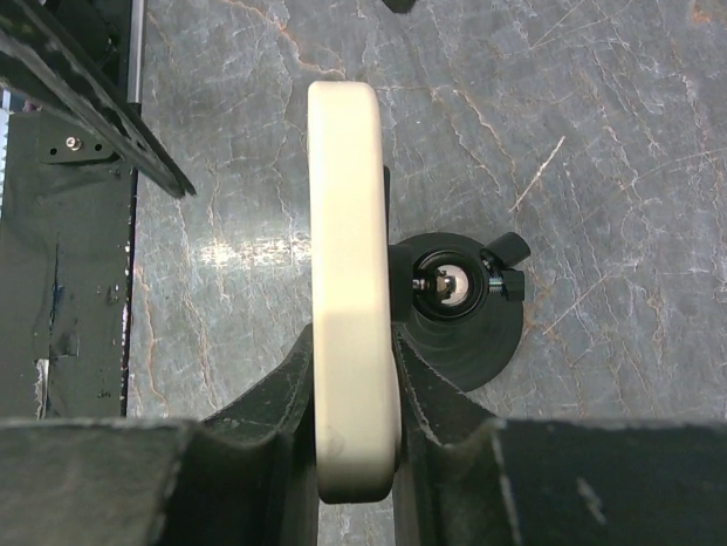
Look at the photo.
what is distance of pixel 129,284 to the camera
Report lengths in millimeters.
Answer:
357 millimeters.
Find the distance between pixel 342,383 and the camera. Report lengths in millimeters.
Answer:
66 millimeters.
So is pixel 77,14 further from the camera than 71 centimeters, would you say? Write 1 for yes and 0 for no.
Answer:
0
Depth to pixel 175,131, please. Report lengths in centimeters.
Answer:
37.2 centimeters.
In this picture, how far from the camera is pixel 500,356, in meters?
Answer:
0.309 meters.
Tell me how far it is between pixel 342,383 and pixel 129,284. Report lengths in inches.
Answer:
13.5 inches.
